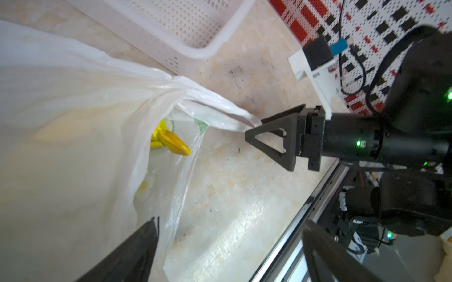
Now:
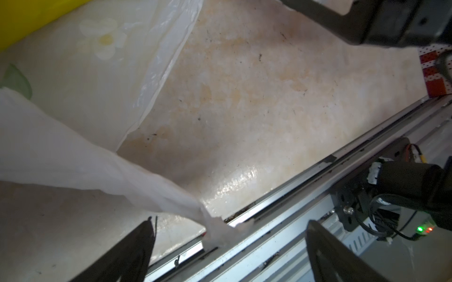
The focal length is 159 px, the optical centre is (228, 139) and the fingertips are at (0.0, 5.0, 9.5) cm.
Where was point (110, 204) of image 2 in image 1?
out of view
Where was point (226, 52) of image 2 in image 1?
[217, 157]
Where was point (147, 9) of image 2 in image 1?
[164, 155]
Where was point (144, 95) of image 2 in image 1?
[173, 216]
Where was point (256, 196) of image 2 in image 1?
[266, 253]
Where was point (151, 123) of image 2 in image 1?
[180, 228]
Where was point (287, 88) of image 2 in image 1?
[263, 163]
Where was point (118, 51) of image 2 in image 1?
[151, 190]
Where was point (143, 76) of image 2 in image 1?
[170, 202]
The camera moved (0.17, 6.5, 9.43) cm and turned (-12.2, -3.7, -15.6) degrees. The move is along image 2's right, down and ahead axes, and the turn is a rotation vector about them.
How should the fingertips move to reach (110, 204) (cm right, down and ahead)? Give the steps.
In image 1: out of view, so can't triangulate
Depth by eye ≈ 15.3 cm
Right of the camera ≈ -11.4 cm
Down from the camera ≈ 5.9 cm
From the fingertips = (right, down, depth) − fingertips = (-11.4, 5.9, 15.3) − (0.0, 5.0, 9.5) = (-11.4, 0.9, 5.8) cm
Would the fingertips close on that exact spot? no
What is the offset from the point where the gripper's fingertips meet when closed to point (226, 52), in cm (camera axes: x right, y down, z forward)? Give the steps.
In image 1: (217, 157)
Lens distortion: small, but non-square pixels can throw off triangulation
Depth by eye ≈ 19.5 cm
Right of the camera ≈ -0.2 cm
Down from the camera ≈ -10.0 cm
From the fingertips = (right, down, depth) − fingertips = (-0.2, -10.0, 19.5) − (0.0, 5.0, 9.5) = (-0.2, -15.0, 10.0) cm
Would the fingertips close on that exact spot? no
